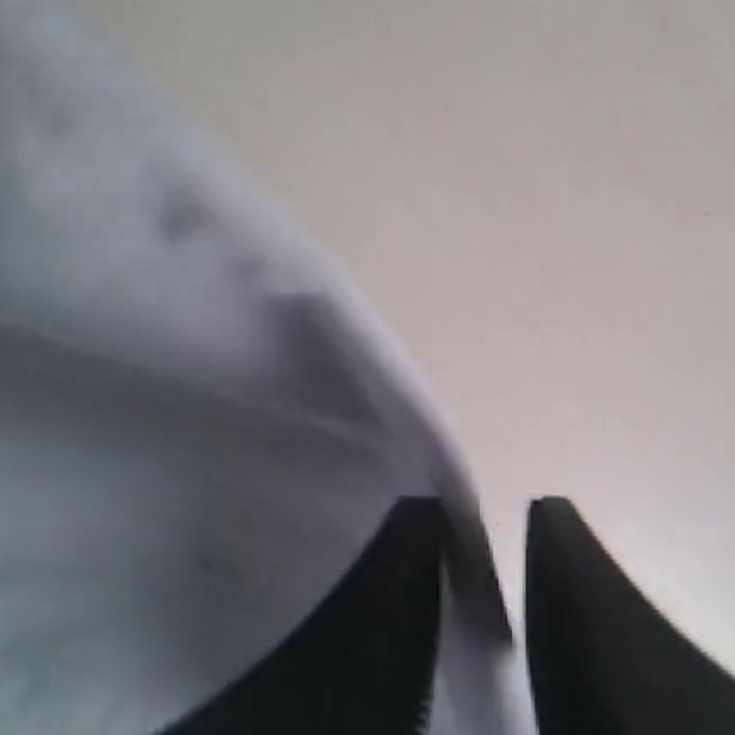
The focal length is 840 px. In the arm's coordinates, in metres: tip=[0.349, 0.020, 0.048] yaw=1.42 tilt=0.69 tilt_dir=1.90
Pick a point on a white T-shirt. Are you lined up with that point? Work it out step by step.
White T-shirt: pixel (128, 460)
Spot straight below the gripper: (267, 453)
Error right in the image: about -0.028 m
Error up in the image: about 0.002 m
Image right, in the arm's axes = (cos(yaw), sin(yaw)) = (cos(1.42), sin(1.42)) = (0.150, 0.989)
Image up, in the arm's axes = (-sin(yaw), cos(yaw)) = (-0.989, 0.150)
Move = error right * image right + error up * image up = -0.028 * (0.150, 0.989) + 0.002 * (-0.989, 0.150) = (-0.006, -0.027) m
Goal = tip + move = (0.349, 0.020) + (-0.006, -0.027) = (0.343, -0.007) m
Distance to move = sqrt((-0.006)^2 + (-0.027)^2) = 0.028 m
Lined up (within 0.02 m)? 0.028 >= 0.02, so no
